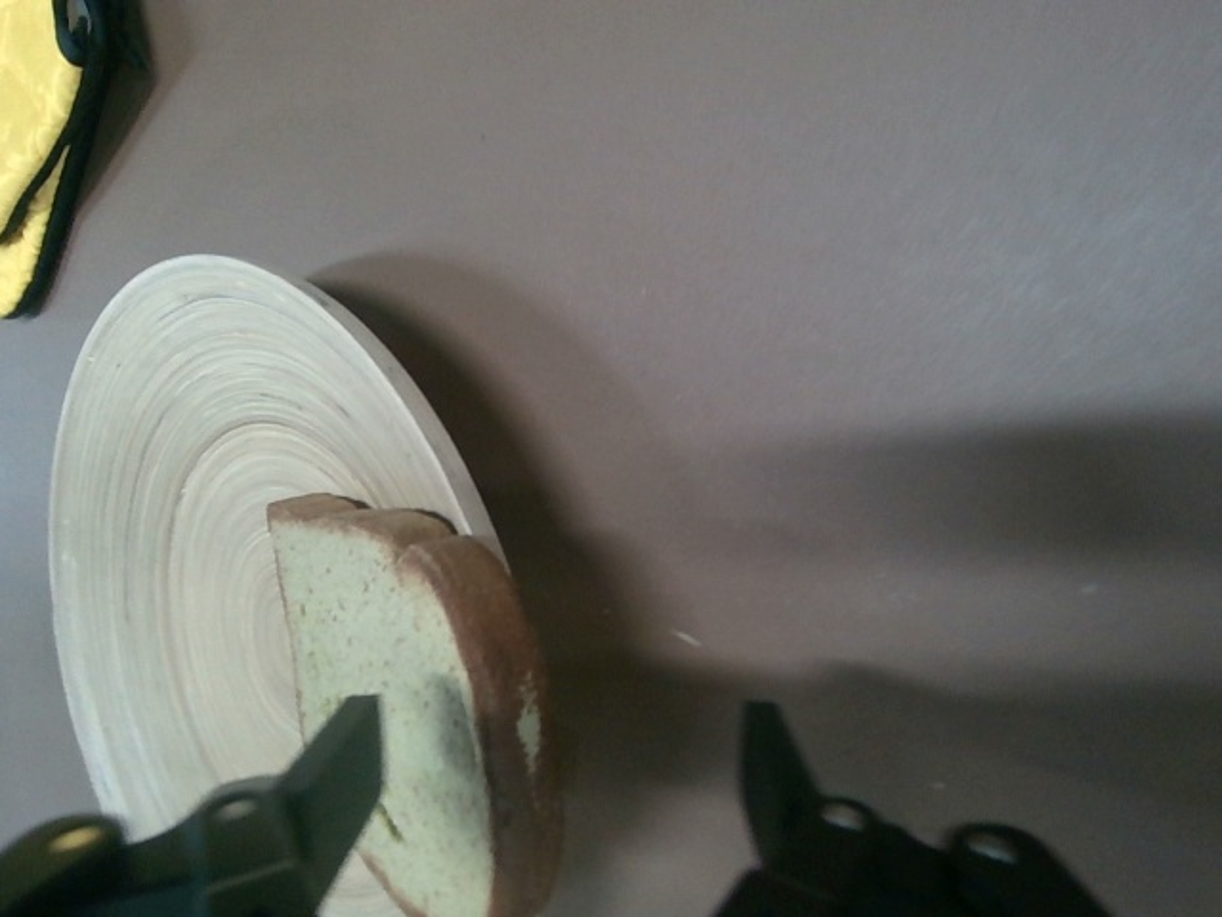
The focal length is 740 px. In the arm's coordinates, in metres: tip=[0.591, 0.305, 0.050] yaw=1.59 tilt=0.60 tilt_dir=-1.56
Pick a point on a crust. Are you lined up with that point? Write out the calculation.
Crust: at (501, 725)
Spot straight below the gripper: (682, 656)
Error right in the image ≈ -0.012 m
Error up in the image ≈ 0.002 m
Image right, in the arm's axes = (cos(yaw), sin(yaw)) = (cos(1.59), sin(1.59)) = (-0.019, 1.000)
Image up, in the arm's axes = (-sin(yaw), cos(yaw)) = (-1.000, -0.019)
Move = error right × image right + error up × image up = -0.012 × (-0.019, 1.000) + 0.002 × (-1.000, -0.019) = (-0.002, -0.012) m
Goal = tip + move = (0.591, 0.305) + (-0.002, -0.012) = (0.589, 0.293) m
Length of the move = √((-0.002)² + (-0.012)²) = 0.012 m
Lined up (within 0.02 m)? 0.012 < 0.02, so yes
